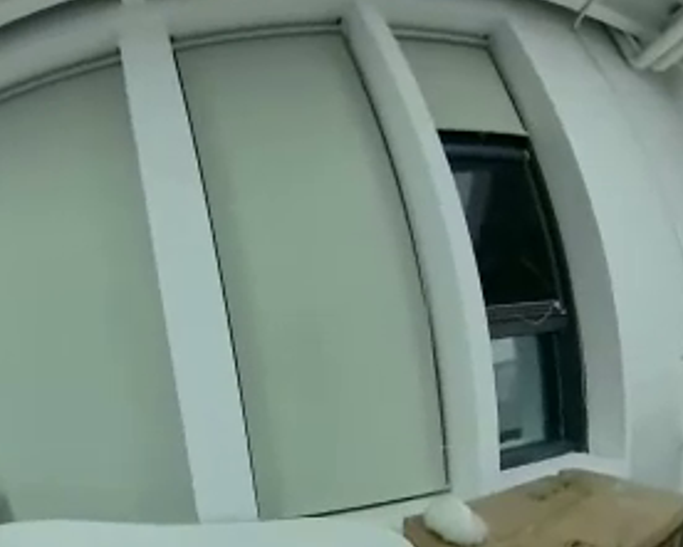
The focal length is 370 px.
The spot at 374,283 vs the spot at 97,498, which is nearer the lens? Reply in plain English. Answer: Of the spot at 374,283 and the spot at 97,498, the camera is closer to the spot at 97,498.
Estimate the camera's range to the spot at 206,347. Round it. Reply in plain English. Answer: Relative to the camera, the spot at 206,347 sits at a depth of 1.1 m.
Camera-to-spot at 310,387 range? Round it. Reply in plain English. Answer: In this image, the depth of the spot at 310,387 is roughly 1.4 m.
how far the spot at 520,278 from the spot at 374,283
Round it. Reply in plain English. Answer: Between the spot at 520,278 and the spot at 374,283, the distance is 0.8 m.
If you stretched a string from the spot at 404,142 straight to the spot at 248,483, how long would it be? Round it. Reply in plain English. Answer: Between the spot at 404,142 and the spot at 248,483, the distance is 1.4 m.
